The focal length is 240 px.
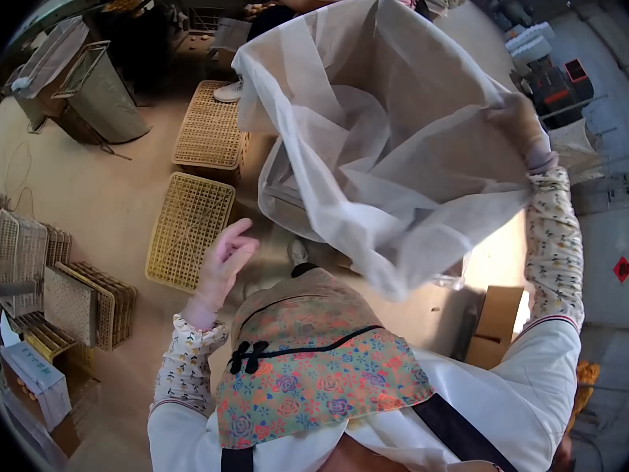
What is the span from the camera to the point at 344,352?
0.264m

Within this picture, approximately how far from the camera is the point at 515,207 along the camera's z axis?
247 mm

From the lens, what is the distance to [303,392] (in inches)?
8.10

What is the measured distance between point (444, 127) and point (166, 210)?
114.9 cm

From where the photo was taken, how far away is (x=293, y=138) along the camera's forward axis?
270 millimetres

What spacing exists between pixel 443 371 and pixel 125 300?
4.756 ft

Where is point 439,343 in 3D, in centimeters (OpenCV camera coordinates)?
(109.4, 96.4, 179.9)

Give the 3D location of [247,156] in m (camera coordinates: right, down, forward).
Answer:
(-0.391, -0.460, 1.324)

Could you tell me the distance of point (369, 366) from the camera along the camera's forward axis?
0.238m

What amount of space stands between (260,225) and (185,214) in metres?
0.511

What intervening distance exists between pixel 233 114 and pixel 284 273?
3.081ft

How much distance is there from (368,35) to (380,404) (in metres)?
0.613

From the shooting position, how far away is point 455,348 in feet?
5.990

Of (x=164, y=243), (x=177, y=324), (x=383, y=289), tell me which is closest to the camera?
(x=383, y=289)

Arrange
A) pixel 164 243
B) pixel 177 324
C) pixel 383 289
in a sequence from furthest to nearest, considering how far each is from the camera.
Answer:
pixel 164 243, pixel 177 324, pixel 383 289

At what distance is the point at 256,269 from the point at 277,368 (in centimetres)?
111.6

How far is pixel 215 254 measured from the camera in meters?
0.342

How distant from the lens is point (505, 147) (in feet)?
0.852

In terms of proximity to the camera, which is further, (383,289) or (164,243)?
(164,243)

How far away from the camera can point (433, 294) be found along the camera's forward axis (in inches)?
67.83

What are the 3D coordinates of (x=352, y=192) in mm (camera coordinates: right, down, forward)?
(86, -98, 539)

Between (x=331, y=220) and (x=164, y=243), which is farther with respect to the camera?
(x=164, y=243)
